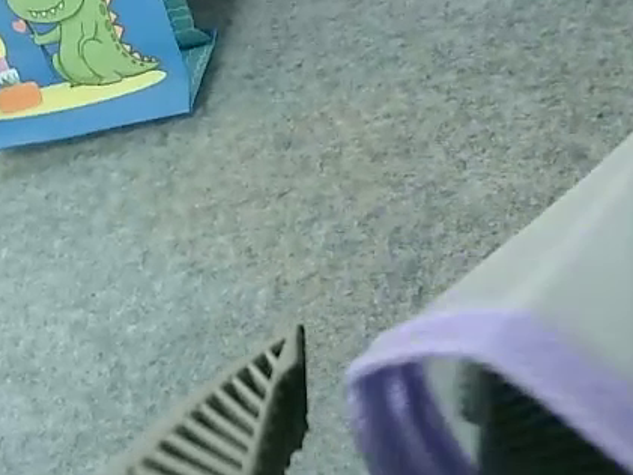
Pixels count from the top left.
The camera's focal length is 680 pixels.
> The surface at (x=29, y=328) is further than the surface at (x=247, y=412) by how much?
32.0cm
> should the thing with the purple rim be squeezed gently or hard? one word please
gently
> Measure how far the dinosaur at pixel (x=39, y=2) and the surface at (x=29, y=328) are from each other.
20.9cm
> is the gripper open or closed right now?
open, at least partly
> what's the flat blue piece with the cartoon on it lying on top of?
it's lying partly on something green, on the grey speckled surface.
